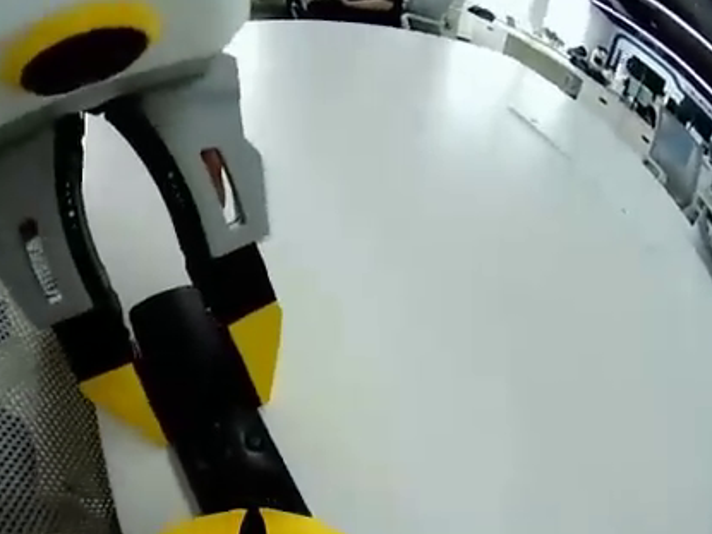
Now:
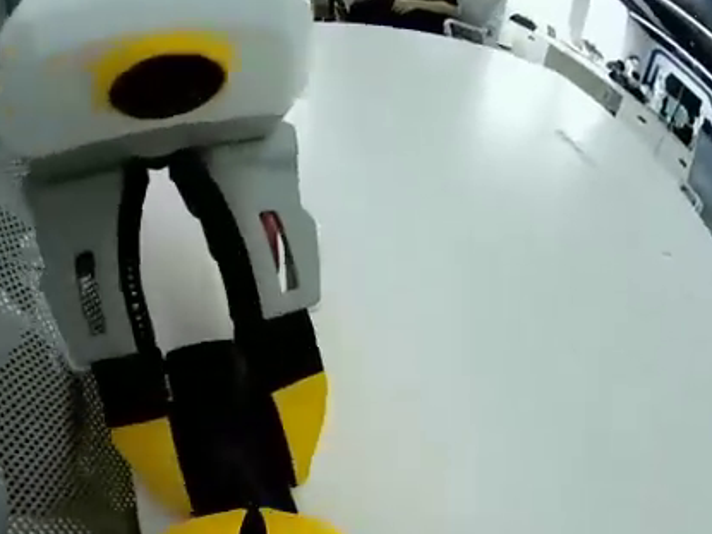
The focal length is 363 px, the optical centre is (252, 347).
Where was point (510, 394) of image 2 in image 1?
[466, 332]
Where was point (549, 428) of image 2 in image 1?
[512, 363]
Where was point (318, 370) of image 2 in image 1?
[271, 300]
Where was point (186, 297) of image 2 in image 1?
[148, 265]
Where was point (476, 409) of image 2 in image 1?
[433, 346]
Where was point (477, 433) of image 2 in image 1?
[437, 369]
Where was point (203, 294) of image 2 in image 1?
[163, 261]
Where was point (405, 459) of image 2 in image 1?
[366, 394]
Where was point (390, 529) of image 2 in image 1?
[359, 463]
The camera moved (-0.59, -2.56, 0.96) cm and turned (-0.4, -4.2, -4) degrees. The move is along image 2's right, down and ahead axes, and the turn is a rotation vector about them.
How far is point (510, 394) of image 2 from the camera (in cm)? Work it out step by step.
Same point in image 1: (466, 332)
Lens distortion: too large to triangulate
Depth: about 15.6 cm
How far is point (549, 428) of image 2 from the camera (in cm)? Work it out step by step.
Same point in image 1: (512, 363)
Lens distortion: too large to triangulate
Depth: about 14.4 cm
